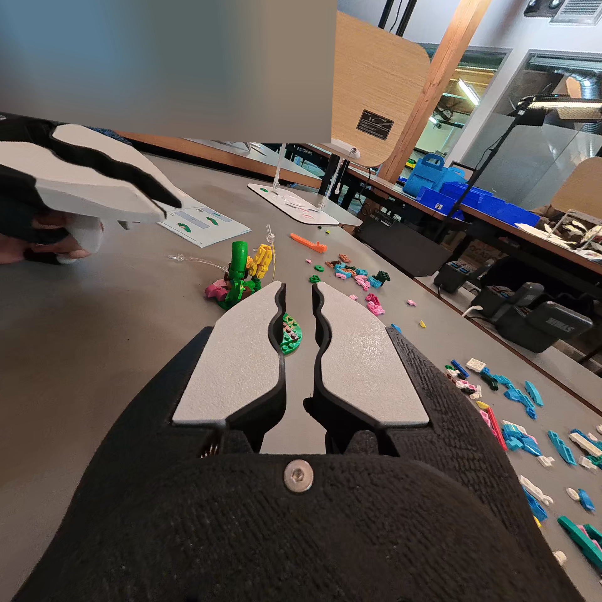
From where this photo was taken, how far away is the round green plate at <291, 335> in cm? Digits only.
24.1
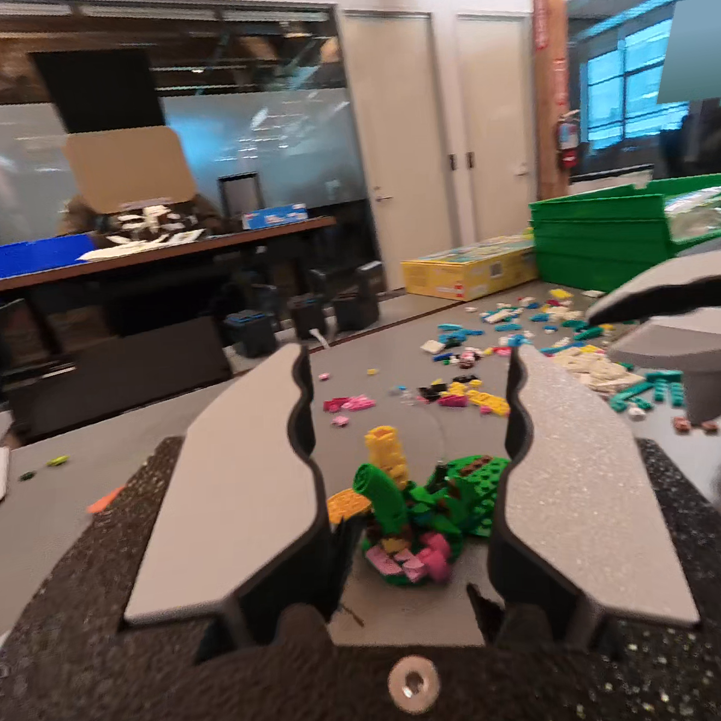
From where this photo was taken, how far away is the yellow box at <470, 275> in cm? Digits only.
69.0
